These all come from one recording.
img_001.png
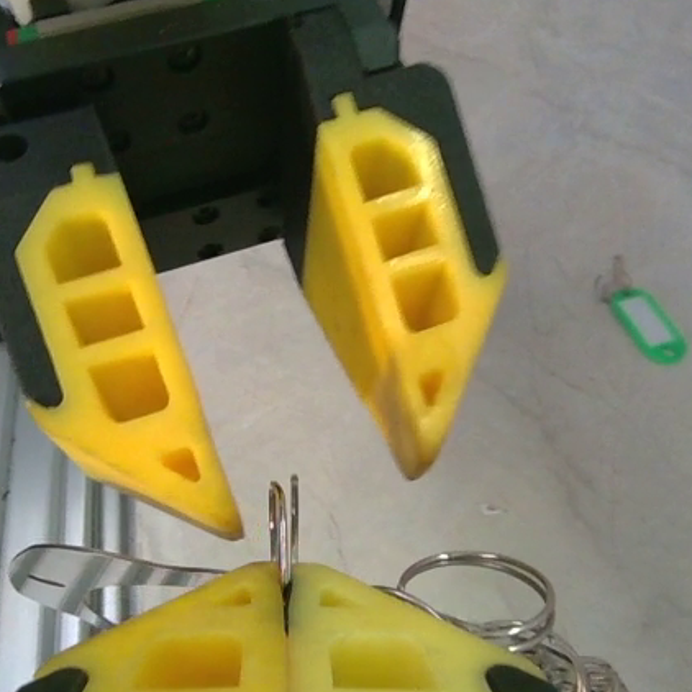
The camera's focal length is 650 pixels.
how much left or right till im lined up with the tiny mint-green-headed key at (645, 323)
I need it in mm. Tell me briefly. Around 189 mm right.
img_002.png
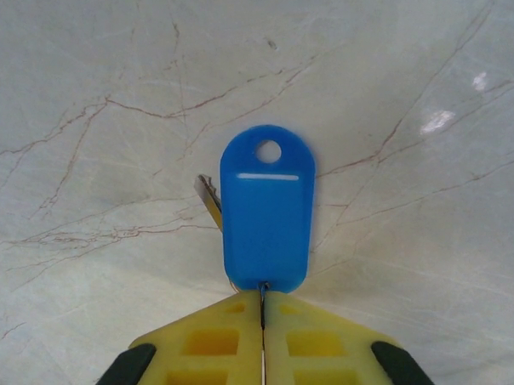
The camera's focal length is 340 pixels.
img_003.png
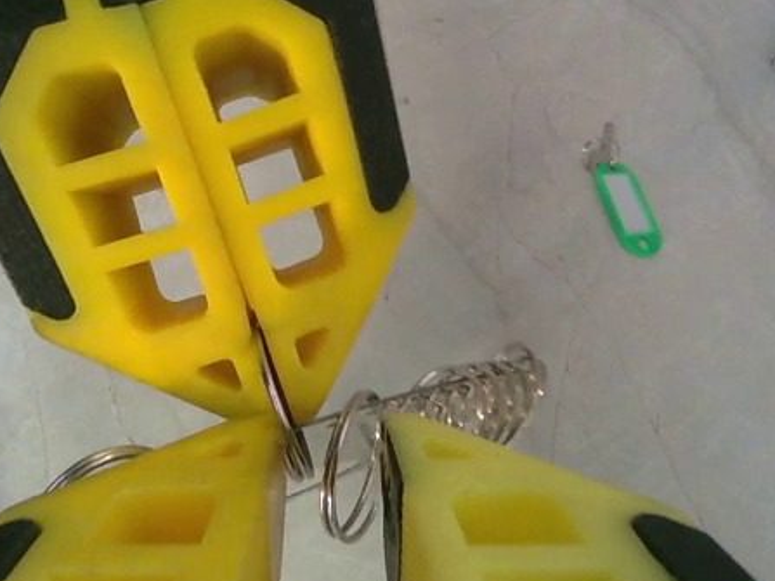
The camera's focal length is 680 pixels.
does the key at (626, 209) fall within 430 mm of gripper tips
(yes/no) Yes
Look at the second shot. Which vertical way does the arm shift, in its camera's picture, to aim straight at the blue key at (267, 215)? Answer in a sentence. Go up to aim at the blue key at (267, 215).
